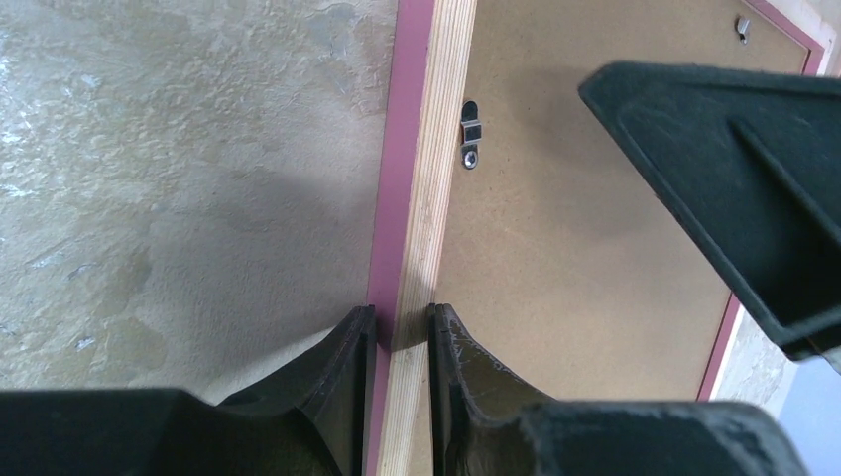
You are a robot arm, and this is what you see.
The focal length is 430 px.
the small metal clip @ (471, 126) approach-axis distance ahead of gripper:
4.9 centimeters
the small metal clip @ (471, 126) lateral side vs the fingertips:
Right
